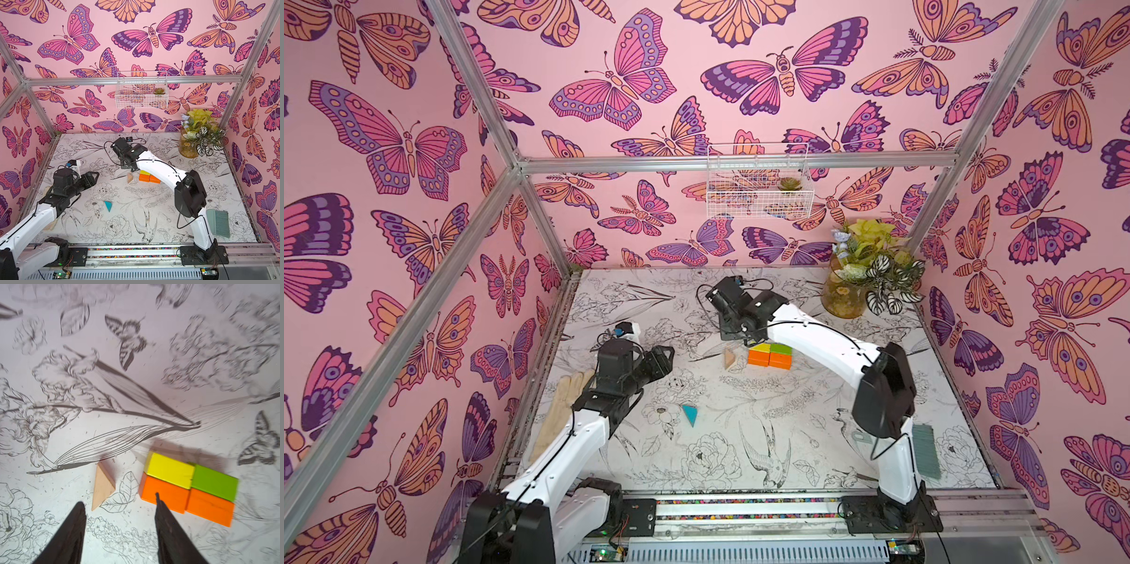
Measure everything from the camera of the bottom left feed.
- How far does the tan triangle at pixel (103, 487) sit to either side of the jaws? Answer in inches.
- Left: 1.0 inches.
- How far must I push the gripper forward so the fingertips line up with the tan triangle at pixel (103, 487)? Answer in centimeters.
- 9.7 centimeters.
